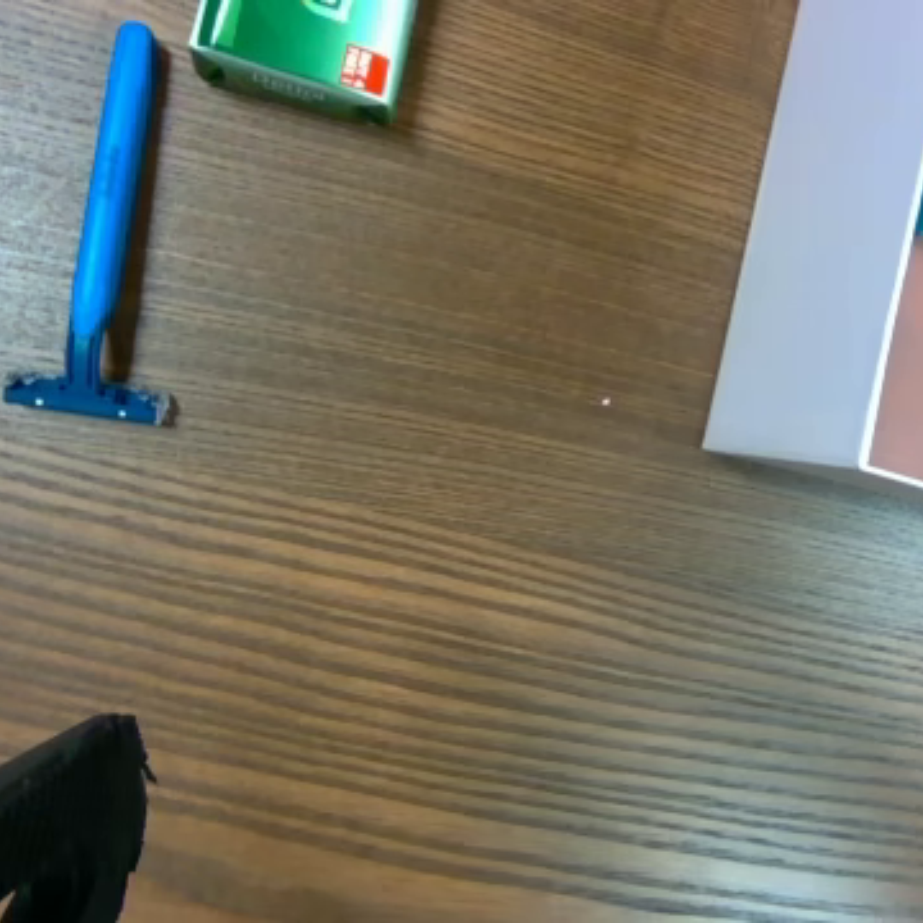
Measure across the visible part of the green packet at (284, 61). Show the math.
Physical size ≈ 5.8 cm
Edge pixels: (196, 61), (403, 61)
Apparent size = 403 - 196 = 207 px
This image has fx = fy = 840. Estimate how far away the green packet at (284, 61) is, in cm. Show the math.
Depth = focal length · physical size / apparent size = 840 · 5.8 / 207 = 23.5 cm
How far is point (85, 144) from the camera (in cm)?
24.3
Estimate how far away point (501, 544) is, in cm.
28.0
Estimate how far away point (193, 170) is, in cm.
25.0
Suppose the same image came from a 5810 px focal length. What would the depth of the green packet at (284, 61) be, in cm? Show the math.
Depth = focal length · physical size / apparent size = 5810 · 5.8 / 207 = 162.8 cm
